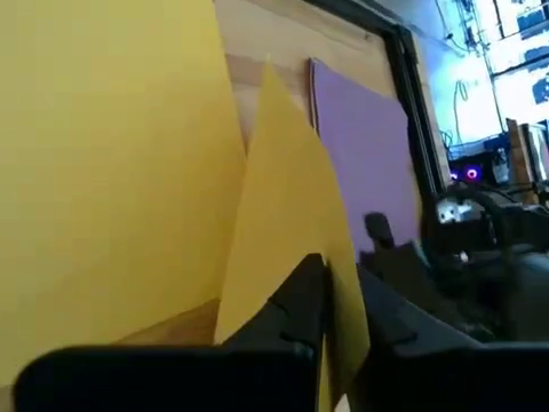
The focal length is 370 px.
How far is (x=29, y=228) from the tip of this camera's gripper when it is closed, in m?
0.185

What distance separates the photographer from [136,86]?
27.5 cm

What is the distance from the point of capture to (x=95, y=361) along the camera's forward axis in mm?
36

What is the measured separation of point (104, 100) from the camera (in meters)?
0.257

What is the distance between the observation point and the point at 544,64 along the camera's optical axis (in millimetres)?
3421

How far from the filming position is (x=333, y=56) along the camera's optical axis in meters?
0.496

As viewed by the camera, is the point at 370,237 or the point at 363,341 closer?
the point at 363,341

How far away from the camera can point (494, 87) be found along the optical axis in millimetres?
3704

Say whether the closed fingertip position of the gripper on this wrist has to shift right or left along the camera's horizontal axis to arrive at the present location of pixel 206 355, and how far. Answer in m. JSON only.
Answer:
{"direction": "left", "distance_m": 0.022}

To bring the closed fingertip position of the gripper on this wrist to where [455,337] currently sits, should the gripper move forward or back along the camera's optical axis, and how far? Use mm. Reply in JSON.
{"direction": "back", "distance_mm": 50}

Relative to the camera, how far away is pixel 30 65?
0.746ft

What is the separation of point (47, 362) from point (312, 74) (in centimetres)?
44.3

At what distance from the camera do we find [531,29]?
3.480 metres

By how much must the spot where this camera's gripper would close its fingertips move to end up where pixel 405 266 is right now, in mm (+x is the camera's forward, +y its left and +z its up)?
(160, -81, -24)

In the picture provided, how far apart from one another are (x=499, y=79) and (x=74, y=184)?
439.8 centimetres

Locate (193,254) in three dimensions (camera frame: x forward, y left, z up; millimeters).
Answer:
(285, 61, -37)

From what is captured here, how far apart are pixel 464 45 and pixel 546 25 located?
2.353ft

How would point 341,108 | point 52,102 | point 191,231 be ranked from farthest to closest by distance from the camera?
1. point 341,108
2. point 191,231
3. point 52,102

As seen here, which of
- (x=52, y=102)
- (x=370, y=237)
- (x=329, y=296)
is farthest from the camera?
(x=370, y=237)

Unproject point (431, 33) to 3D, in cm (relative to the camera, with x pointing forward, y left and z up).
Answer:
(322.0, -140.2, 153.4)

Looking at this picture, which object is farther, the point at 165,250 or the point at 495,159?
the point at 495,159

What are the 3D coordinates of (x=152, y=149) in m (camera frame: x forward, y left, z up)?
(0.276, 0.089, 0.041)

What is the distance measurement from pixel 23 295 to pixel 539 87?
439.4 centimetres

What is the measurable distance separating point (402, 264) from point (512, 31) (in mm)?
4406

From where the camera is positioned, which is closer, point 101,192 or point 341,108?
point 101,192

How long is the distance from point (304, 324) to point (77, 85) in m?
0.244

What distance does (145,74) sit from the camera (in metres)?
0.282
